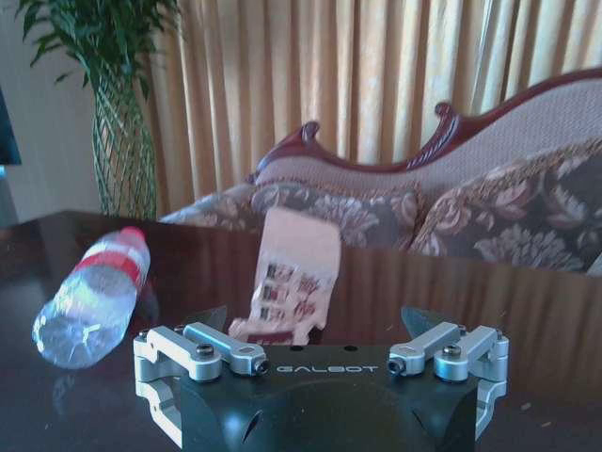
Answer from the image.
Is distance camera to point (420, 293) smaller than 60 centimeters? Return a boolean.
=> True
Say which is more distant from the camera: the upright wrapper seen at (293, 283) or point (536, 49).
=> Point (536, 49)
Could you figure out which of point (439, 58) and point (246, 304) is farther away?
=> Point (439, 58)
